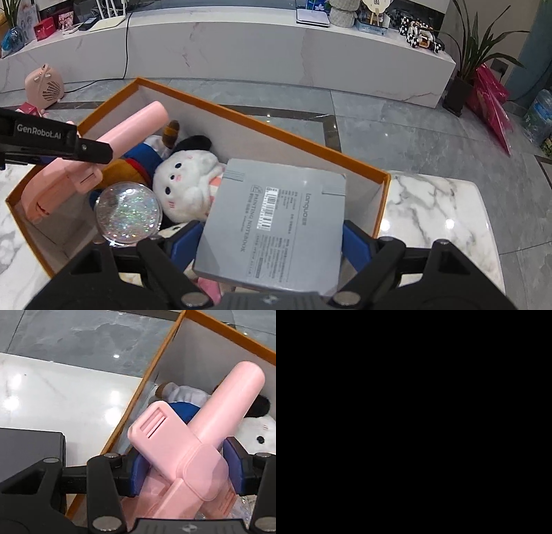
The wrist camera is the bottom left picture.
what is distance of the white marble worktop at pixel x=39, y=396 to the camera
Measure in millimetres. Format: JSON Answer: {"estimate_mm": 270}
please estimate depth for the dark grey rectangular block at pixel x=22, y=455
Measure in millimetres. Format: JSON Answer: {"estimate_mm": 208}
In this picture, how far from the camera is the rounded cylindrical handle at pixel x=206, y=437, in millimetres? Format: JSON Answer: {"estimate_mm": 143}
Is the surface at x=209, y=360 farther from the camera than the surface at x=122, y=530, or is it the other way around? Format: JSON Answer: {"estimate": "surface at x=209, y=360"}
Estimate the camera's range to the surface at x=258, y=324. Measure in millimetres. Format: JSON Answer: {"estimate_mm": 1025}
